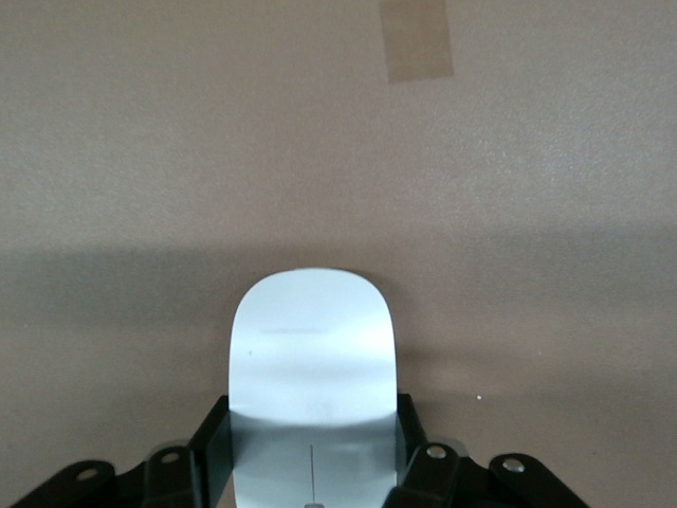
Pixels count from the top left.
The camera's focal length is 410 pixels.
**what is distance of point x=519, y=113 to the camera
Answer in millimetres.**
146 mm

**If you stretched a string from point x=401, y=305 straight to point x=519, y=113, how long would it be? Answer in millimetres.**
81 mm

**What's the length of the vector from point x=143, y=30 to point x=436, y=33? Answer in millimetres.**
105 mm

